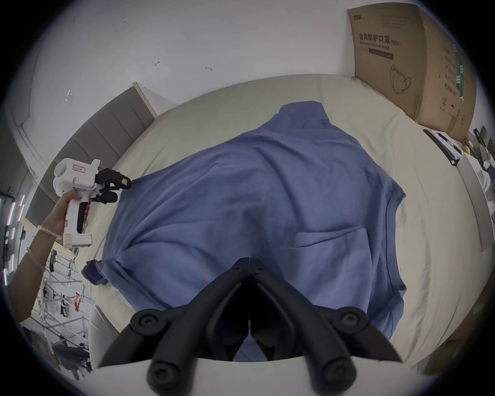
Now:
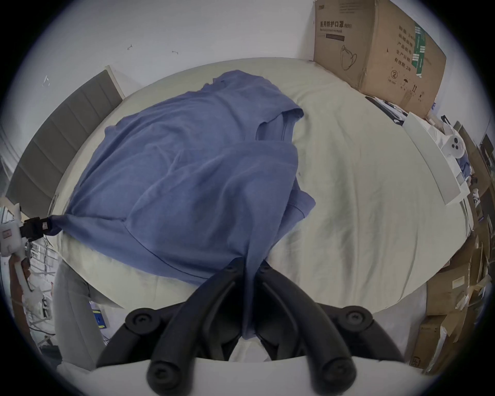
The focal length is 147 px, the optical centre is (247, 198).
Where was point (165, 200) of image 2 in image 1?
hidden
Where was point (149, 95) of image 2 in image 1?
[187, 120]
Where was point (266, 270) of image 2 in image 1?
on the gripper
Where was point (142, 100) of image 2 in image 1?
[179, 125]
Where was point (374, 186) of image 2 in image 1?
out of view
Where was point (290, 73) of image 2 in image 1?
[351, 102]
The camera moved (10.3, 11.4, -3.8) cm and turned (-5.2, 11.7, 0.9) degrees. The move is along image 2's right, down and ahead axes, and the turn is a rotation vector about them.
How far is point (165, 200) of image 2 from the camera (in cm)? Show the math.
In image 1: hidden, so can't triangulate
Depth by eye ≈ 17.5 cm
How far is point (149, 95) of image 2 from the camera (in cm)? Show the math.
In image 1: (187, 120)
Lens distortion: too large to triangulate
Depth by eye ≈ 48.9 cm
